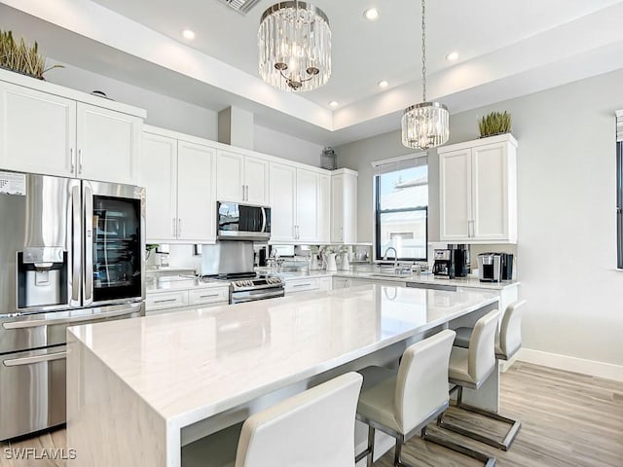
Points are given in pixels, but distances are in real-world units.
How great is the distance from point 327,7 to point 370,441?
317 centimetres

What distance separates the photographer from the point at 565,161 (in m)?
3.56

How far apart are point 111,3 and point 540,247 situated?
466cm

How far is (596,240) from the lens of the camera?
132 inches

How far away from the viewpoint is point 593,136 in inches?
134

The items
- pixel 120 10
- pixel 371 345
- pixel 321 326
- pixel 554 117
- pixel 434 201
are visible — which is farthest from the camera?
pixel 434 201

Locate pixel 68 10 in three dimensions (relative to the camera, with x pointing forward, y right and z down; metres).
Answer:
(2.66, -1.88, -1.73)

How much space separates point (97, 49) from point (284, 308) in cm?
281

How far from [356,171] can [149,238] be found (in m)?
3.28

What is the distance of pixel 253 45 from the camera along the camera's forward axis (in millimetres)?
3395

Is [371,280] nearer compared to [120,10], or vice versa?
[120,10]

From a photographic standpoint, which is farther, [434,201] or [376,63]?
[434,201]

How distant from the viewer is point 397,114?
4340 mm

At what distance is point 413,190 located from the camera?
4.86 metres

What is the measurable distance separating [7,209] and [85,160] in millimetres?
628

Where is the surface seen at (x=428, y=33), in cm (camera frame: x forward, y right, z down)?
(321, 110, -187)

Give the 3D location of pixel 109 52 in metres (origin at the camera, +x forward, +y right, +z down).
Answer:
(2.99, -1.76, -1.58)

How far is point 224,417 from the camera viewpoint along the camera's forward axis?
42.0 inches

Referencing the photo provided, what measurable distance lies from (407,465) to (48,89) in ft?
11.3

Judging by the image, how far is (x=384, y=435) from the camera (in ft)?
6.88

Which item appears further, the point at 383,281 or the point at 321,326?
the point at 383,281

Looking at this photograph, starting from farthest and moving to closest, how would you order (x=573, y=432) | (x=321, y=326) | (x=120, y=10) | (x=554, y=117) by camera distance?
(x=554, y=117) → (x=120, y=10) → (x=573, y=432) → (x=321, y=326)

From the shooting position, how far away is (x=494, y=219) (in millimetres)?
3697
